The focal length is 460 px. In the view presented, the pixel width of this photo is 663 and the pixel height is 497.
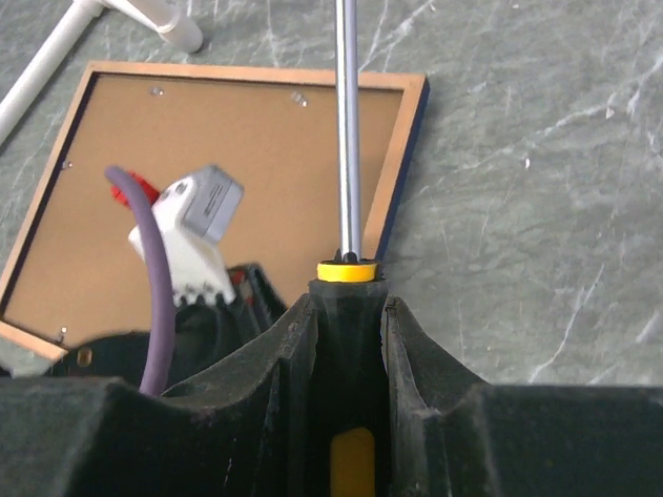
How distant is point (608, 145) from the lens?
0.336 metres

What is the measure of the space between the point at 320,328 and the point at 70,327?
475mm

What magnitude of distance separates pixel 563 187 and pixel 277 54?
1.054 feet

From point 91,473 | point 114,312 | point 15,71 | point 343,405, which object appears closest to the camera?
point 91,473

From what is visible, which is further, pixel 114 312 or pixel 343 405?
pixel 114 312

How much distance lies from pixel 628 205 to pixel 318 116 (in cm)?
27.8

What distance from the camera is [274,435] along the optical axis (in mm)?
76

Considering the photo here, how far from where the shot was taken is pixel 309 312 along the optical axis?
0.123 m

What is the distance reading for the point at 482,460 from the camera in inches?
1.40

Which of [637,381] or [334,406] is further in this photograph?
[637,381]

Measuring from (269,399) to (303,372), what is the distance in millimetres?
31

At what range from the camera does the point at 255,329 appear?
0.256 metres

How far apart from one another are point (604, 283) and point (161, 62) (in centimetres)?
52.6

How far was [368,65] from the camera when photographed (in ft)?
1.444

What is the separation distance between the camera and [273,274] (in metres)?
0.417

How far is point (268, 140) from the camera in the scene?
1.491 feet

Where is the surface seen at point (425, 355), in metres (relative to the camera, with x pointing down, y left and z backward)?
(0.022, -0.019, -0.092)

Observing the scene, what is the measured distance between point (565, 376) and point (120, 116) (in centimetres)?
53.6

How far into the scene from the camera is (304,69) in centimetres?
45.9

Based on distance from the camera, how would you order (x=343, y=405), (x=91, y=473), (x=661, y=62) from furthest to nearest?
(x=661, y=62) > (x=343, y=405) > (x=91, y=473)

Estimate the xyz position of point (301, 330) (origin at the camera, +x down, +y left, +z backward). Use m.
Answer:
(0.020, 0.007, -0.110)

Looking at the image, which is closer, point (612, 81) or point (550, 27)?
point (612, 81)

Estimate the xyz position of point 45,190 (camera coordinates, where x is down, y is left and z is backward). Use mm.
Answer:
(-68, 334, -562)
